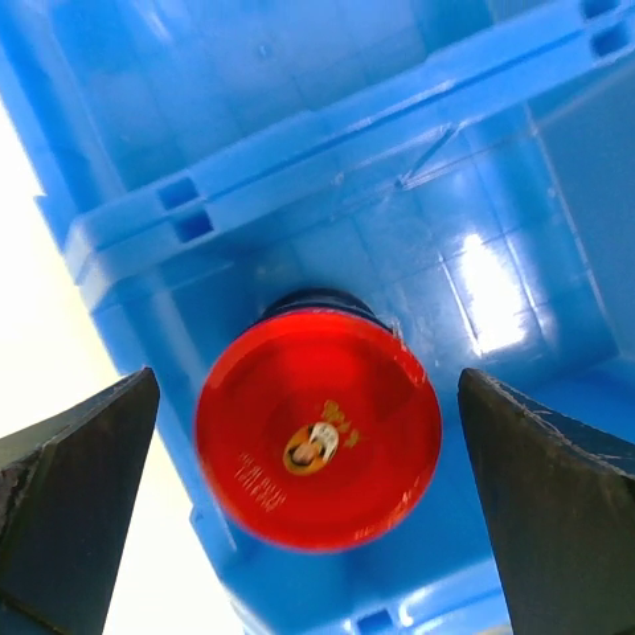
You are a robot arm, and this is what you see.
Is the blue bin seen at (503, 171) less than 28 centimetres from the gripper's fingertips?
yes
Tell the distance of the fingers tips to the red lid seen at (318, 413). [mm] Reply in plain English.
The red lid seen at (318, 413) sits 17 millimetres from the gripper's fingertips.
